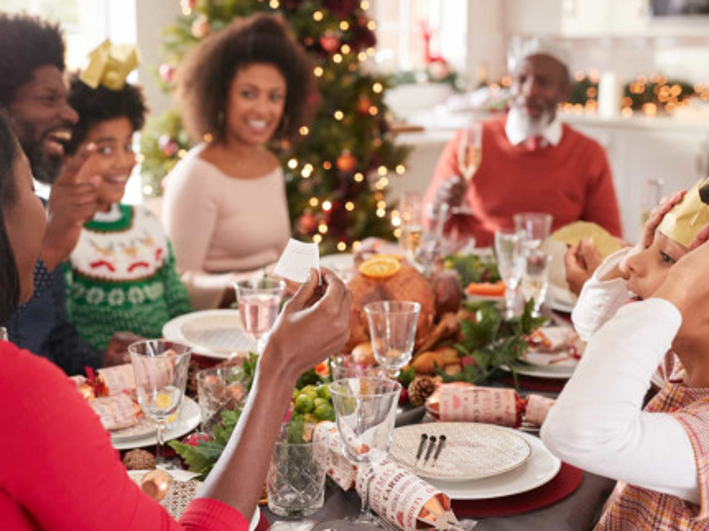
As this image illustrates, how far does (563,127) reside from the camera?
3726mm

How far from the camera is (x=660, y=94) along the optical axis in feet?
21.8

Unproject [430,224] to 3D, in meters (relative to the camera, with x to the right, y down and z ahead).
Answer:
(0.23, -0.12, 2.77)

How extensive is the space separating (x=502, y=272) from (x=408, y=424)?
2.16ft

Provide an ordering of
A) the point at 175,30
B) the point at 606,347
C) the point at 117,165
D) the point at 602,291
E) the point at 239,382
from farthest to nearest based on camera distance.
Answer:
the point at 175,30 → the point at 117,165 → the point at 602,291 → the point at 239,382 → the point at 606,347

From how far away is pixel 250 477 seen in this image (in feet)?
3.55

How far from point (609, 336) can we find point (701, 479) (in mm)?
213

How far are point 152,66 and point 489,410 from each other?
335cm

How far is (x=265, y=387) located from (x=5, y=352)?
13.0 inches

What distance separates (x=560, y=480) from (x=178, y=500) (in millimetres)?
559

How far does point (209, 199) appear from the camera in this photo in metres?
3.05

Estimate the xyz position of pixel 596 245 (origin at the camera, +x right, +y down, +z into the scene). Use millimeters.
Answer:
(581, -47, 2236)

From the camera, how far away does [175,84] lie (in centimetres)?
396

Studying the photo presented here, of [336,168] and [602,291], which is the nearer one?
[602,291]

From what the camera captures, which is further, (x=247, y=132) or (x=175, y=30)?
(x=175, y=30)

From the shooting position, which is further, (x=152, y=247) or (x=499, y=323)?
(x=152, y=247)

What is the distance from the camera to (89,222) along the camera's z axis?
7.93ft

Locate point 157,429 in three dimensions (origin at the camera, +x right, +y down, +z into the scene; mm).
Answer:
(-301, 251, 1419)

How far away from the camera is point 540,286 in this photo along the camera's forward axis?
2090mm

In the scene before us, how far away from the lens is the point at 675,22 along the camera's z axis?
649 cm

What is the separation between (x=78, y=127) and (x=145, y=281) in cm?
46

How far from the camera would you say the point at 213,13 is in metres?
4.21

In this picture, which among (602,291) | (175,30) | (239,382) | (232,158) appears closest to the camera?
(239,382)
